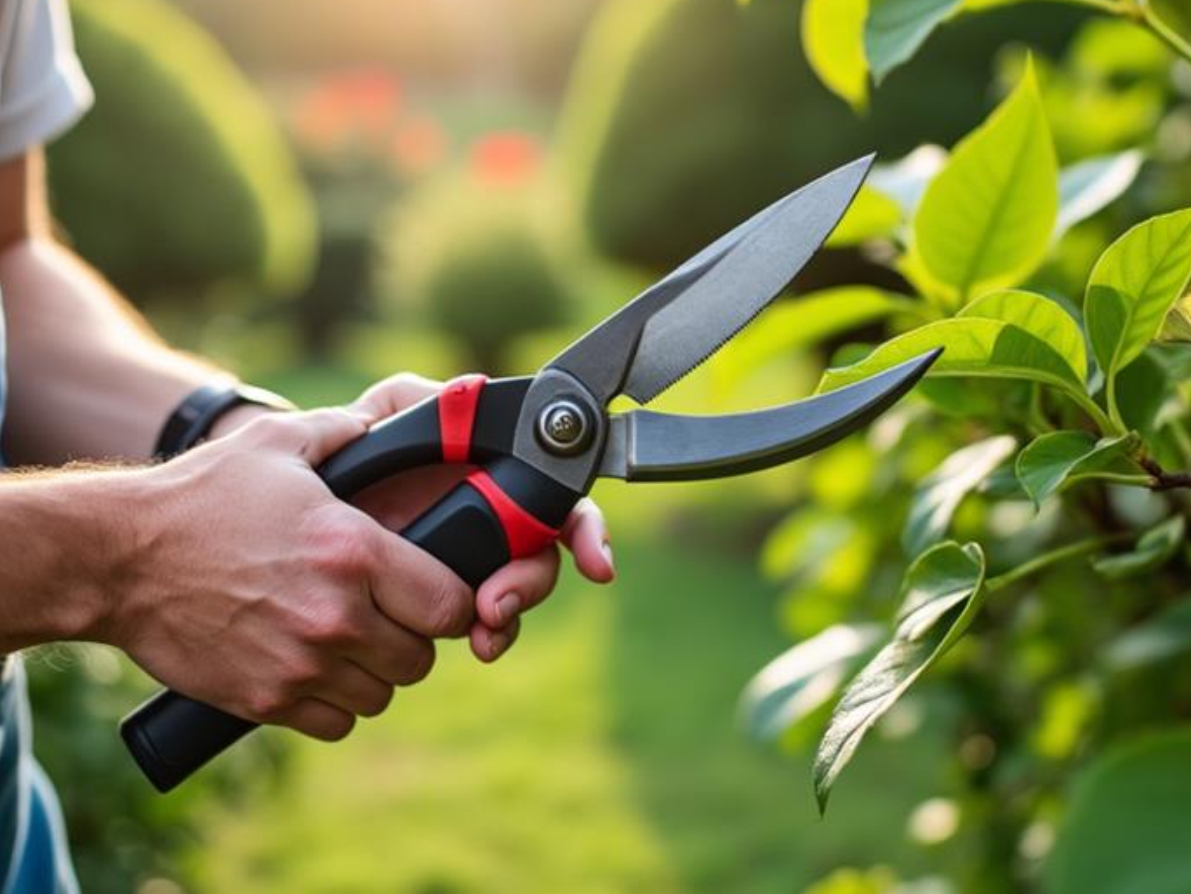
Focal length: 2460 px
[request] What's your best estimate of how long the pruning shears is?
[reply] approx. 9.0 inches
